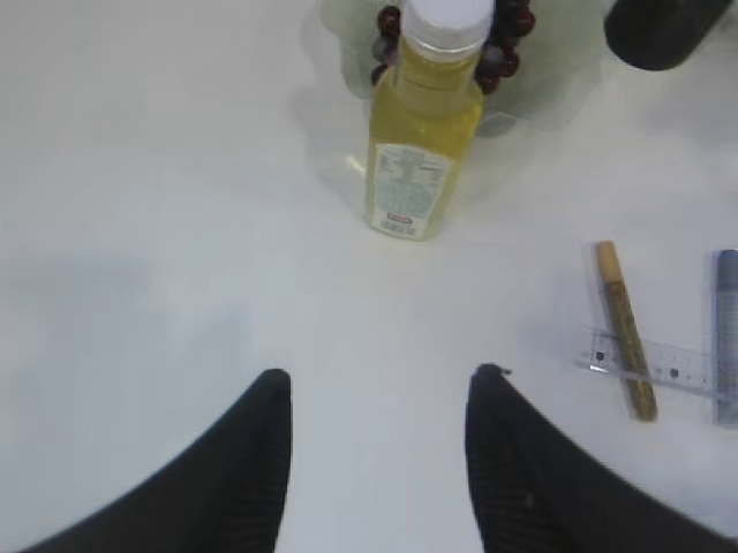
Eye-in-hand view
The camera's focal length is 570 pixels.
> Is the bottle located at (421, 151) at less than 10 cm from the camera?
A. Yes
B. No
B.
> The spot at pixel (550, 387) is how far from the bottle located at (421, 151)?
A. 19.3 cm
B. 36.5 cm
A.
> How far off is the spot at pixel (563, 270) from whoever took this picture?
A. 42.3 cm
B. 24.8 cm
A.
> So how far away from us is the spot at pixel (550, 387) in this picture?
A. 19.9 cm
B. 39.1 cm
B.
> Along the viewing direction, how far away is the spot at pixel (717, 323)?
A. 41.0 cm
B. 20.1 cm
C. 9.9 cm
A.
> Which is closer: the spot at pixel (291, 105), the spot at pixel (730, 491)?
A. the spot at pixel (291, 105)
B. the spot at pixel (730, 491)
B.
